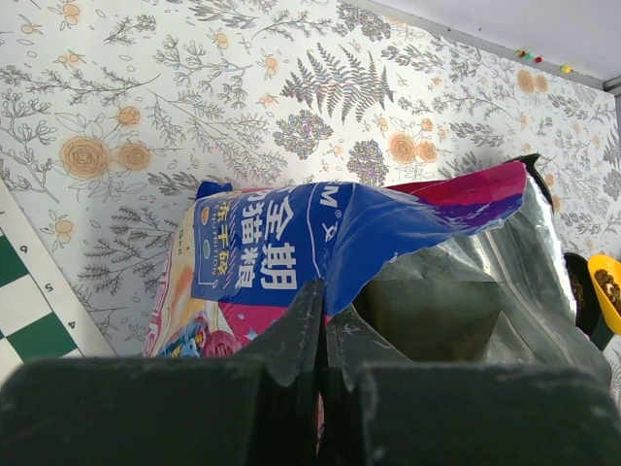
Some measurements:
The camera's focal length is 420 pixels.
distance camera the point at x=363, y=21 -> Roughly 53.7 centimeters.
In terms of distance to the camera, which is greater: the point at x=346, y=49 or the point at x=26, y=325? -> The point at x=346, y=49.
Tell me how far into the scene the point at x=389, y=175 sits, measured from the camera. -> Roughly 52.3 centimeters.
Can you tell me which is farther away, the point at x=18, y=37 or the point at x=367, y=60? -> The point at x=367, y=60.
